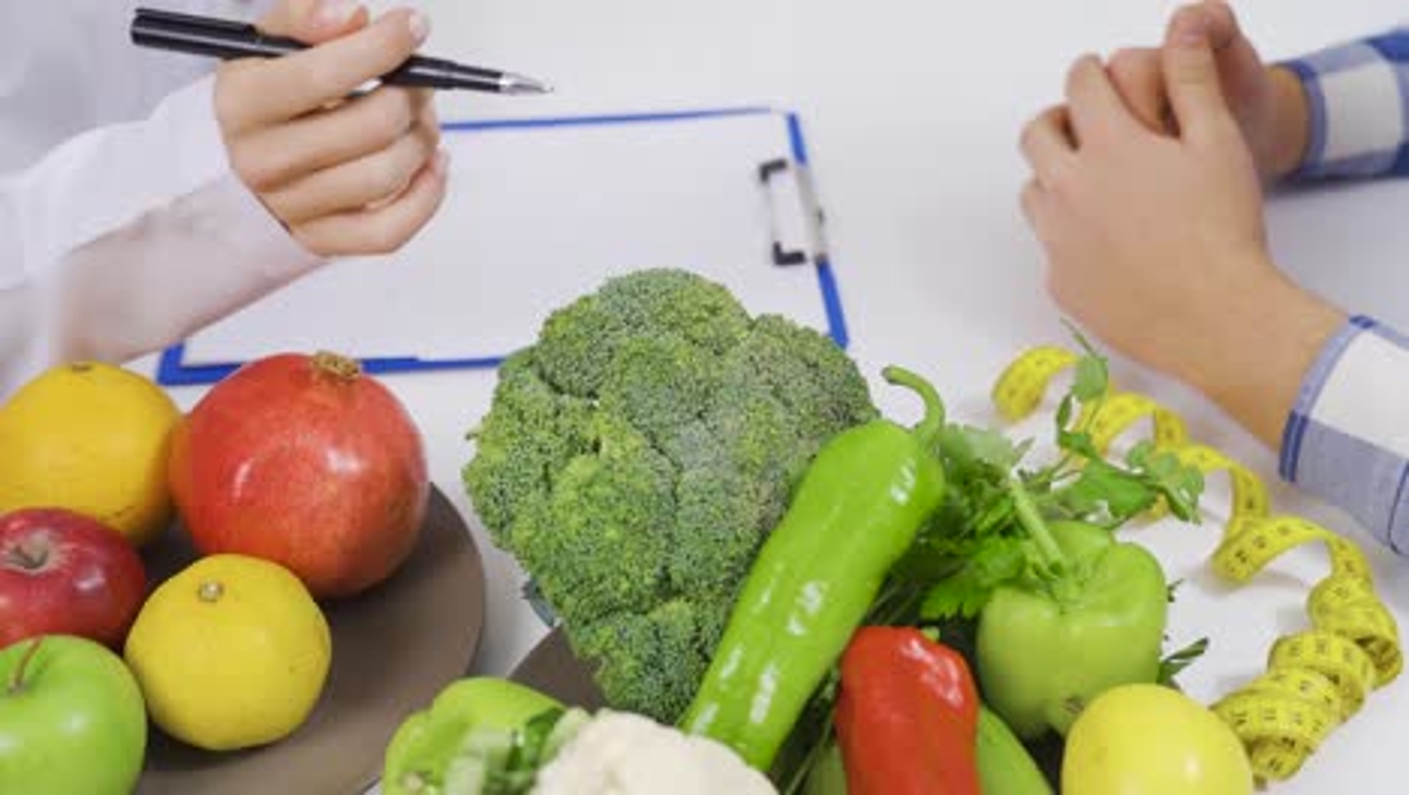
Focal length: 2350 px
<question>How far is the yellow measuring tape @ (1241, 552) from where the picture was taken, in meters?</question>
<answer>0.913 m</answer>
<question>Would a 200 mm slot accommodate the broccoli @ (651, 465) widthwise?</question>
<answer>yes</answer>
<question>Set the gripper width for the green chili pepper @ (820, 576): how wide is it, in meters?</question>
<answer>0.039 m</answer>
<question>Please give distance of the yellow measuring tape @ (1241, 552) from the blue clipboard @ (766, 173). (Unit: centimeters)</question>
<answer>35.4 cm</answer>
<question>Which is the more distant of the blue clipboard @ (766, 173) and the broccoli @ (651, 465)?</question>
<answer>the blue clipboard</answer>
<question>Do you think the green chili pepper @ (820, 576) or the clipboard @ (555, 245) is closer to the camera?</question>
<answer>the green chili pepper</answer>
